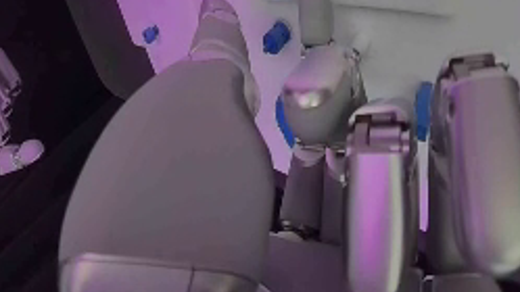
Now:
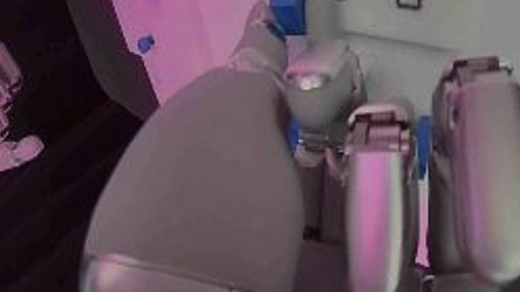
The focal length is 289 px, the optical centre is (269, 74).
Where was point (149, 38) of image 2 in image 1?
[154, 28]
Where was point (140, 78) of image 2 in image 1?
[145, 70]
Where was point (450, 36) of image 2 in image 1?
[443, 3]
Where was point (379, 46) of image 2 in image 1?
[378, 18]
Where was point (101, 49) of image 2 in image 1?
[103, 45]
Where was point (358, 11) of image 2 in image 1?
out of view
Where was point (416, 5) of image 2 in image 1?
out of view
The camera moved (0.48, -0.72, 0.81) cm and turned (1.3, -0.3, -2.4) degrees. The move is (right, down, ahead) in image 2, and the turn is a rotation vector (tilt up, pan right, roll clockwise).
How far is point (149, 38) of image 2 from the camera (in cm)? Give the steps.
In image 1: (154, 28)
Lens distortion: too large to triangulate
Depth by eye: about 25.3 cm
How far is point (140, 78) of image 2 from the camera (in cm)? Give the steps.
In image 1: (145, 70)
Lens distortion: too large to triangulate
Depth by eye: about 36.1 cm
